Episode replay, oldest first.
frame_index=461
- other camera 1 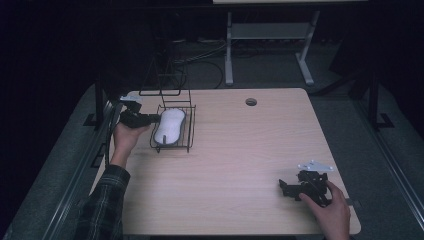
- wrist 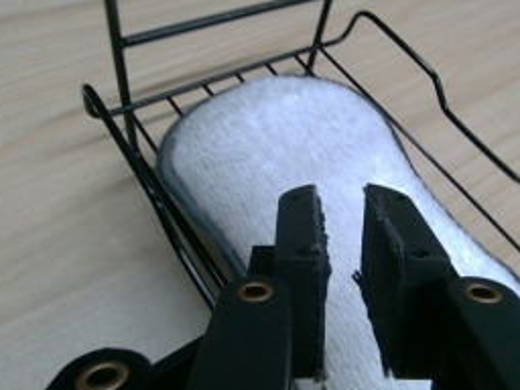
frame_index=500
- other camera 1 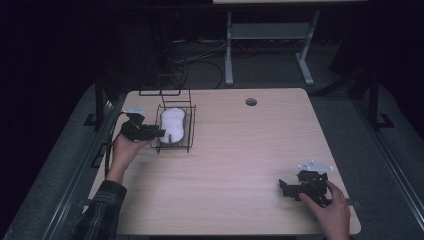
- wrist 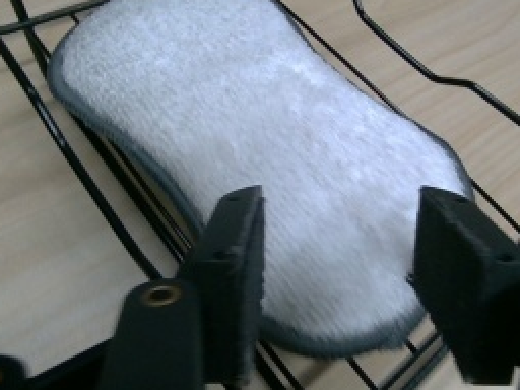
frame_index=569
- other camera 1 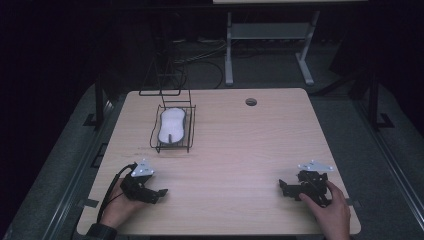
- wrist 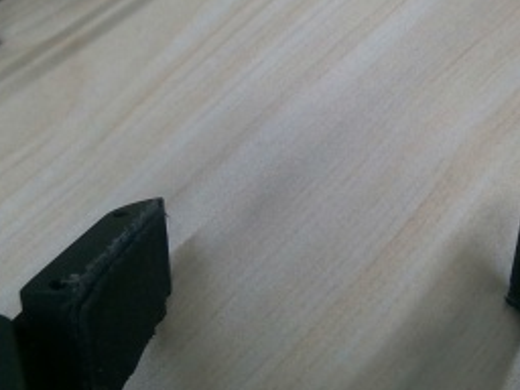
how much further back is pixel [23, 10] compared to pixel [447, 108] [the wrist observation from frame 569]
2.5 cm
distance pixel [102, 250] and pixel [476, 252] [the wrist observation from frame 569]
8.4 cm
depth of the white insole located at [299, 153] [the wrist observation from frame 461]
15.9 cm
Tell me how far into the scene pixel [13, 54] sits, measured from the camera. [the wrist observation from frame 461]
24.2 cm
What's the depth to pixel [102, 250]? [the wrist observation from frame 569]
7.2 cm
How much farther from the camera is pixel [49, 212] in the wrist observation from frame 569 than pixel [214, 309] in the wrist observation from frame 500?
4.3 cm
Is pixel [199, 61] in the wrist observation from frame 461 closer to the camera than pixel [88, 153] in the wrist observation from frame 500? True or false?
False
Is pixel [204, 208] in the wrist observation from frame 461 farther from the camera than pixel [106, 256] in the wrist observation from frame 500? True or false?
False
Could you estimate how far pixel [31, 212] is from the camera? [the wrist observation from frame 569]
11.7 cm
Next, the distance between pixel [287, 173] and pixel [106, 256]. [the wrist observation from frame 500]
8.2 cm
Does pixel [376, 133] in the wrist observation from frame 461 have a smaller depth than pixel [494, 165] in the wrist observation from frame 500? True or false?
True
